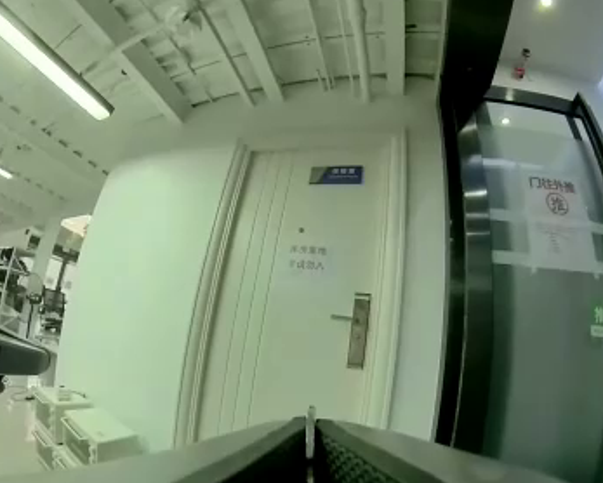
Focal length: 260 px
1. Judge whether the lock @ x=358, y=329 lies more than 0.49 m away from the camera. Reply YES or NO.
YES
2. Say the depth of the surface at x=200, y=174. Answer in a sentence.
The picture puts the surface at x=200, y=174 at a depth of 1.77 m.
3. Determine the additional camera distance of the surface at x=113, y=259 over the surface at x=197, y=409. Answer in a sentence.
Relative to the camera, the surface at x=113, y=259 is deeper than the surface at x=197, y=409 by 0.56 m.
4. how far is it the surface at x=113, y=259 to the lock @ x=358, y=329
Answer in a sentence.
The real-world distance between the surface at x=113, y=259 and the lock @ x=358, y=329 is approximately 1.70 m.
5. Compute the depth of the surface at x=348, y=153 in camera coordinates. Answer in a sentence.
In this image, the depth of the surface at x=348, y=153 is roughly 1.59 m.
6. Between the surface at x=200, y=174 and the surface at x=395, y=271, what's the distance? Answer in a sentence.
The straight-line distance between the surface at x=200, y=174 and the surface at x=395, y=271 is 1.41 m.
